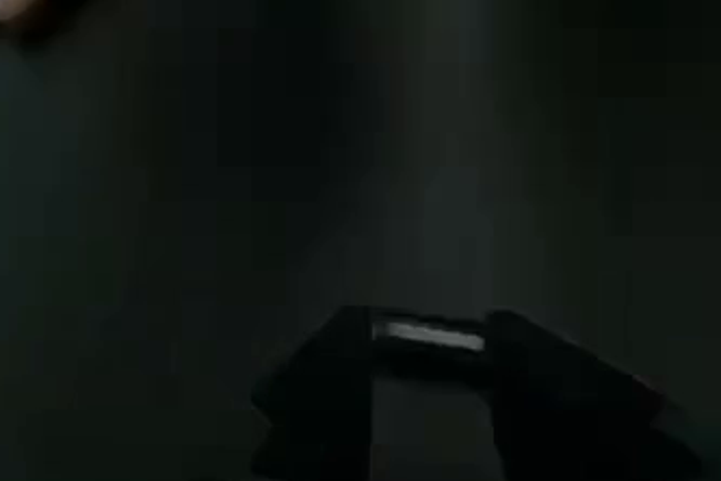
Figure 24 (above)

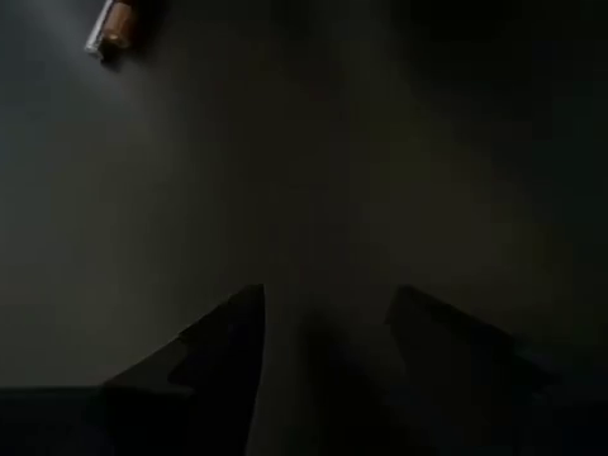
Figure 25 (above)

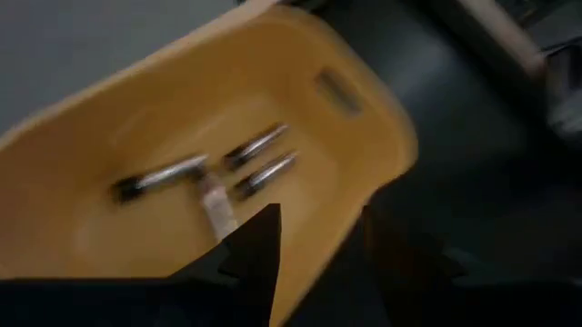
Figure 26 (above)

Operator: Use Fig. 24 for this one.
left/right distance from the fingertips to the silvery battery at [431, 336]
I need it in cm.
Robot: right 0.8
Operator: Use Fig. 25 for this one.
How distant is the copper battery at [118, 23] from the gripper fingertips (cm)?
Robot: 18.0
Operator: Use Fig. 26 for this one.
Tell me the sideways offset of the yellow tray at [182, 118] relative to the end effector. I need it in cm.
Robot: left 6.8
